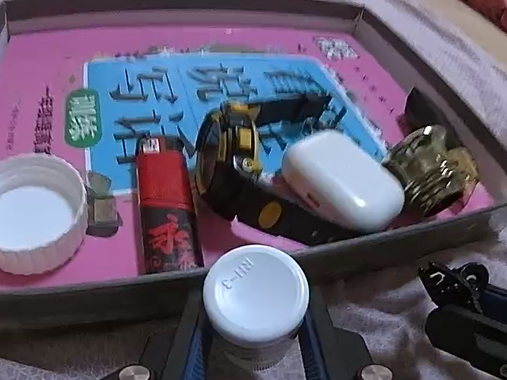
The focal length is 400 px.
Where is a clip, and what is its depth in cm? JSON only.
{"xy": [451, 278], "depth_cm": 13.9}
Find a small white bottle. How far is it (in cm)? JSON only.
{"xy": [256, 294], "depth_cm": 10.3}
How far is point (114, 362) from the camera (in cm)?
12.8
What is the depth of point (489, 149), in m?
0.230
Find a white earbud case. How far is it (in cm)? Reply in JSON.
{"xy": [344, 180], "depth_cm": 17.6}
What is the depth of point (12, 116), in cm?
18.4
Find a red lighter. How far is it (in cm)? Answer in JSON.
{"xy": [168, 209], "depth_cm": 15.6}
